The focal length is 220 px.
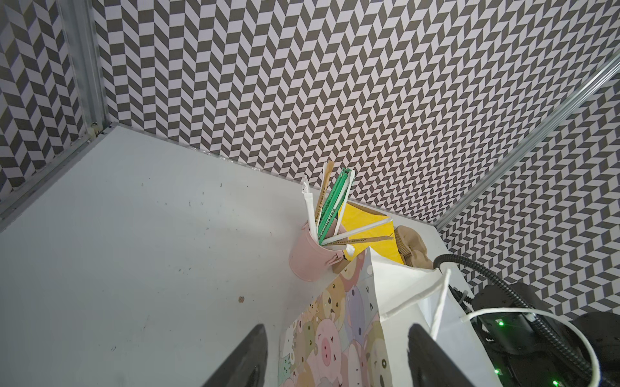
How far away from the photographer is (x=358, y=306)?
0.216 m

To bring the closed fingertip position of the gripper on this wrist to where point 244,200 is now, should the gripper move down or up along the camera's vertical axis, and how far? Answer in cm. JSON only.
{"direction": "up", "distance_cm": 7.9}

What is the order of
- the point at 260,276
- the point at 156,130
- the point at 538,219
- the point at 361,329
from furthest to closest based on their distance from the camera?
the point at 538,219
the point at 156,130
the point at 260,276
the point at 361,329

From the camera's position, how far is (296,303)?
43.9 cm

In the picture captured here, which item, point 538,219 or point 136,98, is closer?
point 136,98

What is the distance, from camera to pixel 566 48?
59.4 centimetres

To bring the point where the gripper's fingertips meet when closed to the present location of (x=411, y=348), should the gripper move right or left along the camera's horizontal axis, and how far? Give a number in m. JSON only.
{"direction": "right", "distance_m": 0.030}

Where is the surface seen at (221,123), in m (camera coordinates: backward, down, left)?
(-0.574, -0.220, 0.297)

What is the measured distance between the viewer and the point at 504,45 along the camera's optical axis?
1.852 feet

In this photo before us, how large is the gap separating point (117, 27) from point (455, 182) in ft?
3.422

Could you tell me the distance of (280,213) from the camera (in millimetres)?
579

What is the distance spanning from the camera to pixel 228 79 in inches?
20.14

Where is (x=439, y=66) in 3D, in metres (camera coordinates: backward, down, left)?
(-0.572, -0.363, -0.277)

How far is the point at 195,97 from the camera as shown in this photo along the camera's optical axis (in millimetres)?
524

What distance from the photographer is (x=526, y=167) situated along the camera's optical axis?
0.797 meters

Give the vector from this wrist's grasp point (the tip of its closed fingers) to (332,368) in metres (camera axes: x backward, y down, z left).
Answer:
(-0.135, 0.103, 0.002)

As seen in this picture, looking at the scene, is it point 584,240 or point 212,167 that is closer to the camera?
point 212,167

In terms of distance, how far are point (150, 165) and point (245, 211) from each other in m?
0.222

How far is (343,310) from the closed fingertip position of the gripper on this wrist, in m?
0.154

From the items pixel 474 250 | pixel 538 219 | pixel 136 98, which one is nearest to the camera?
pixel 136 98

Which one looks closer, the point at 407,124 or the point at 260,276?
the point at 260,276

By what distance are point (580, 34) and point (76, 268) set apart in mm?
1174

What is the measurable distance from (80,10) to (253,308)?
0.588m

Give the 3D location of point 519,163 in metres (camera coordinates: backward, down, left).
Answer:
(-0.817, -0.177, -0.695)

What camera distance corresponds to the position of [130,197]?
0.418 m

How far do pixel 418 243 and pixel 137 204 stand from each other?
2.386 ft

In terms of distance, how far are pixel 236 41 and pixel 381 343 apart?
23.17 inches
